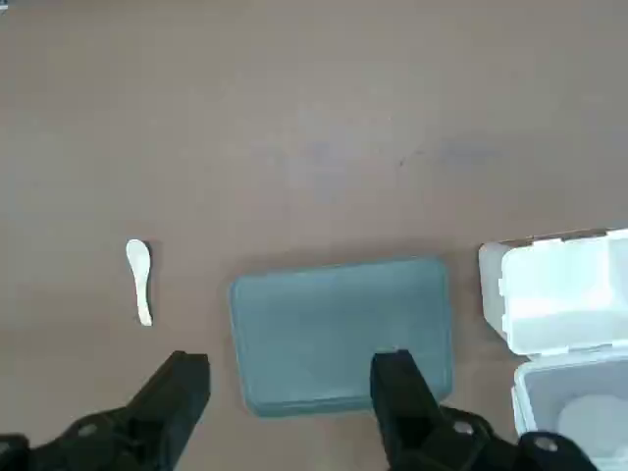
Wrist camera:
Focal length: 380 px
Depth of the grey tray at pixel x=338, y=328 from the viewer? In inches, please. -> 24.4 inches
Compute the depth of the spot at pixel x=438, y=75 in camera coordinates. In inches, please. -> 22.3 inches
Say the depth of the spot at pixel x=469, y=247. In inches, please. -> 23.6 inches
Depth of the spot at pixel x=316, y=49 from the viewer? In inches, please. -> 22.4 inches
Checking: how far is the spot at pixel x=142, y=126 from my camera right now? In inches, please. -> 23.3 inches
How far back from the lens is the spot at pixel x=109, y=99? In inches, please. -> 23.2 inches
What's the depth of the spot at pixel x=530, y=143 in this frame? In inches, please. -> 22.6 inches
